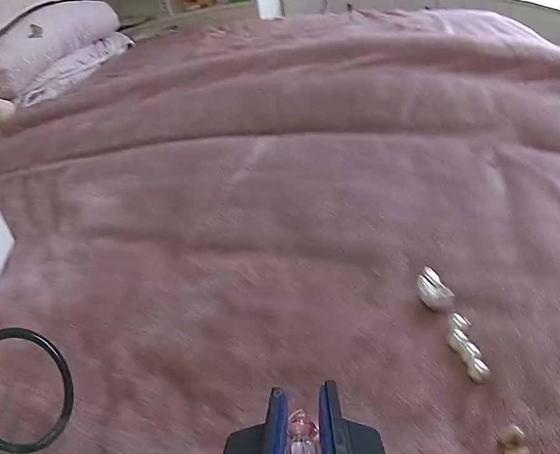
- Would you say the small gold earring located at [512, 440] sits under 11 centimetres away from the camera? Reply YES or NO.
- NO
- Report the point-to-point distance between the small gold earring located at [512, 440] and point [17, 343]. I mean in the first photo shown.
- Around 38.3 centimetres, point to point.
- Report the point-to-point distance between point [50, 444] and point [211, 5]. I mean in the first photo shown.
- It comes to 165.0 centimetres.
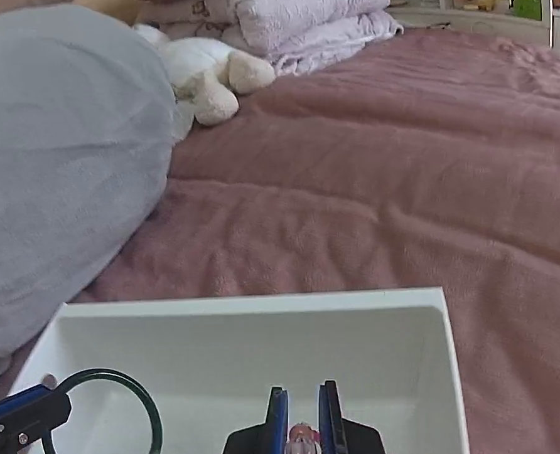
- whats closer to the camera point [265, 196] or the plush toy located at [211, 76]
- Should be point [265, 196].
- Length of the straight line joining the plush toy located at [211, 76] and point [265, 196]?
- Around 38.8 centimetres.
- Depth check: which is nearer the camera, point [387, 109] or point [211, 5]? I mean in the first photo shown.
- Point [387, 109] is closer.
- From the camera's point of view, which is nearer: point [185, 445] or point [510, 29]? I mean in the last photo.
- Point [185, 445], I think.
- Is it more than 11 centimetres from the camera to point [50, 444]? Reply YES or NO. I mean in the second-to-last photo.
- YES
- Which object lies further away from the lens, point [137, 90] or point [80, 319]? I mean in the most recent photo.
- That would be point [137, 90].
